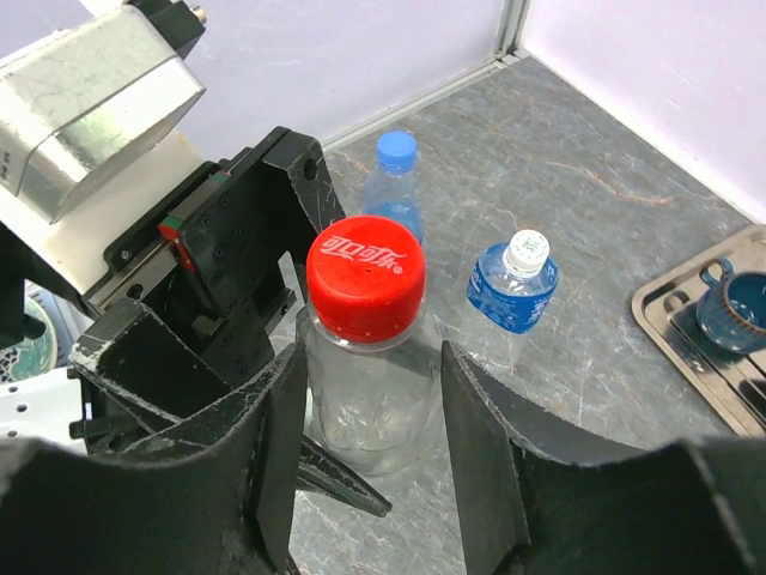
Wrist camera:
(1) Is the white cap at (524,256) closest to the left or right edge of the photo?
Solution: right
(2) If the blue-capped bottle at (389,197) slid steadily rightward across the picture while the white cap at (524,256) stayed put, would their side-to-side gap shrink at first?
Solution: yes
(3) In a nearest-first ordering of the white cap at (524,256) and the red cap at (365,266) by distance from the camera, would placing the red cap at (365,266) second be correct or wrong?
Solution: wrong
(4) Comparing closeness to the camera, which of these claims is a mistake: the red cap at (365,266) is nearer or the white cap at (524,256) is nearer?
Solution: the white cap is nearer
